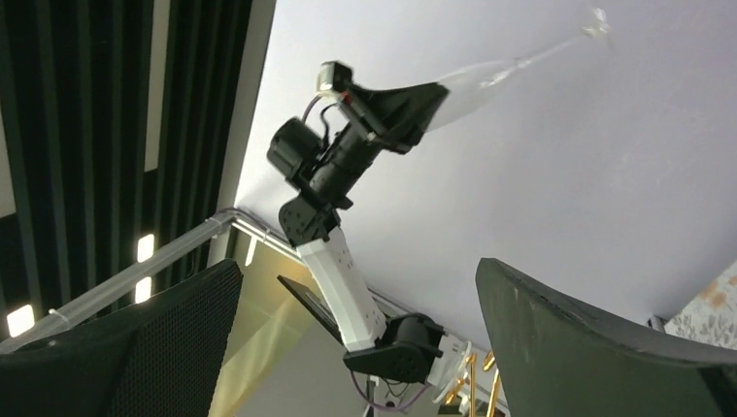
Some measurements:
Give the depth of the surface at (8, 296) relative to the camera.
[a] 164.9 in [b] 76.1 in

[b] 76.1 in

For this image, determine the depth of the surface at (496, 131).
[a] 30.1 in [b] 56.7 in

[a] 30.1 in

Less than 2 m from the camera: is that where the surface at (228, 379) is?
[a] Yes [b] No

[b] No

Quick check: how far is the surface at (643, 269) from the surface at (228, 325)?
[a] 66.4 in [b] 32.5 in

[b] 32.5 in

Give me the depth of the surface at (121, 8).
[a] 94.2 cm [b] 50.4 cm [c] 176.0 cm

[c] 176.0 cm

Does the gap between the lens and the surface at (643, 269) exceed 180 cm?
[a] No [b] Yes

[a] No

